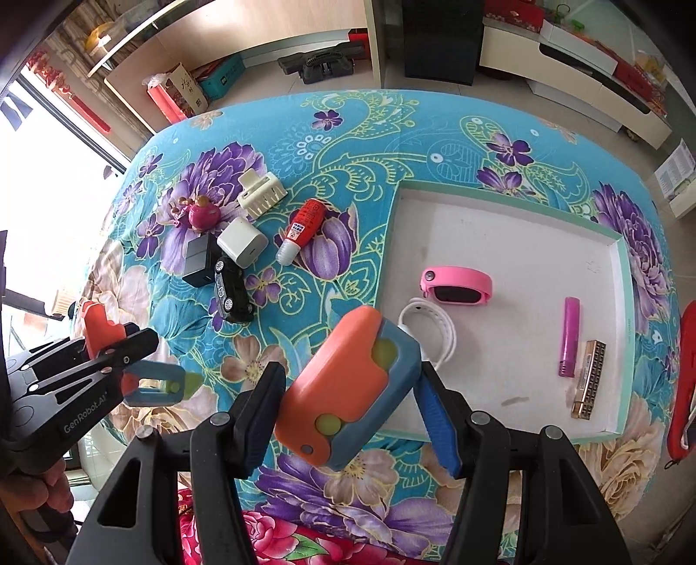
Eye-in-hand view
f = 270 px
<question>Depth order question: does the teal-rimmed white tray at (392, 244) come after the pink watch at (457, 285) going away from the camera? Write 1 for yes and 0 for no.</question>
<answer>1</answer>
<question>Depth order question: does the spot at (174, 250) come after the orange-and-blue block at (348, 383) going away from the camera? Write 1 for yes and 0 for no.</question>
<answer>1</answer>
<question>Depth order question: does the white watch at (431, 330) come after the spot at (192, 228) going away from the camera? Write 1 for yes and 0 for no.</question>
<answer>0</answer>
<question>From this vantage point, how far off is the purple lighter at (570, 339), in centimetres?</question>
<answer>18.8</answer>
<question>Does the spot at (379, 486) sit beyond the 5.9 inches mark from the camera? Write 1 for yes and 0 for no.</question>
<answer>1</answer>
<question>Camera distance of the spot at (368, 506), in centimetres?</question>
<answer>19.4</answer>
